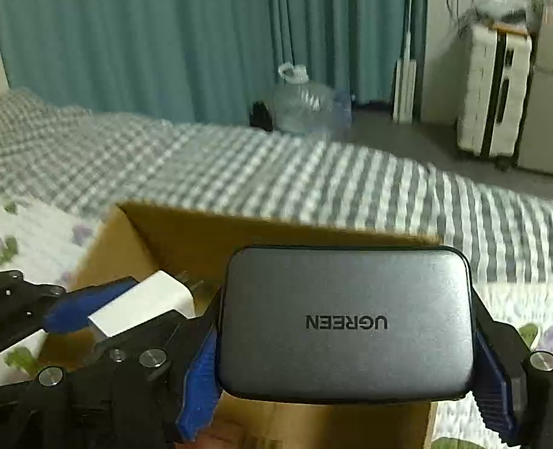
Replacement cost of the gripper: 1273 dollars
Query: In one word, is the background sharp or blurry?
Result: Blurry
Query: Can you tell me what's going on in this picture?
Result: A black and blue gripper is holding a grey UGREEN device over an open cardboard box on a bed-like surface, with curtains and a suitcase in the background.
Query: I'm wondering how far the smooth grey rounded-rectangle charger seen at x=345, y=318 is from the surface at x=62, y=252. Use centimetres.
Result: 40
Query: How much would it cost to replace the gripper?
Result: Replacing the gripper would cost 1273 dollars.
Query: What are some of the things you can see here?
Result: Grey UGREEN device, gripper, cardboard box, checked fabric, curtain, water bottle, suitcase
